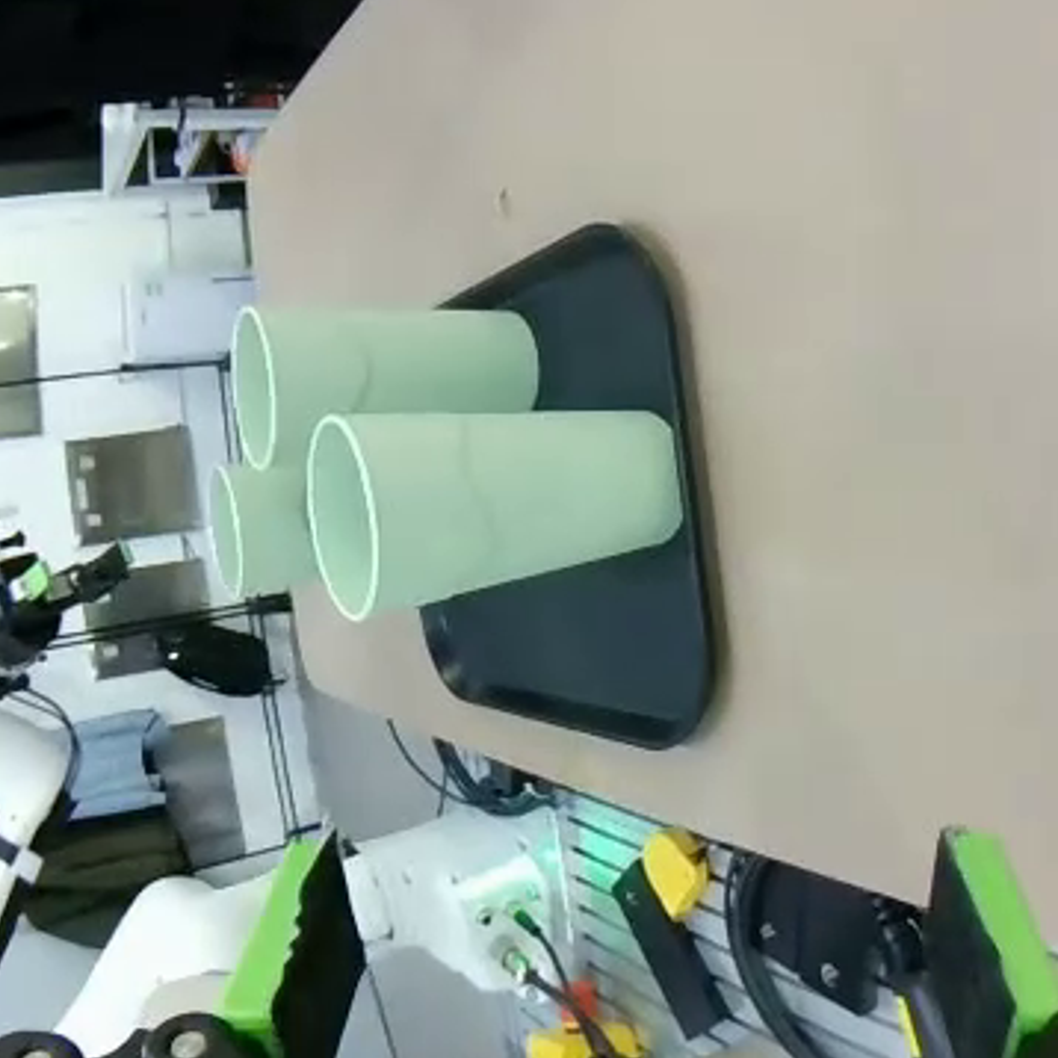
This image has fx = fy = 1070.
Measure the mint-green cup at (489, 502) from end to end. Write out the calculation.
Real size: about 16.6 cm
Edge pixels: (313, 522), (677, 481)
Size in the image = sqrt((677 - 313)^2 + (522 - 481)^2) = 366 px
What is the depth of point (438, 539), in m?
0.42
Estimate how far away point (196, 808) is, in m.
4.13
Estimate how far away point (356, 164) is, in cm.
80.5
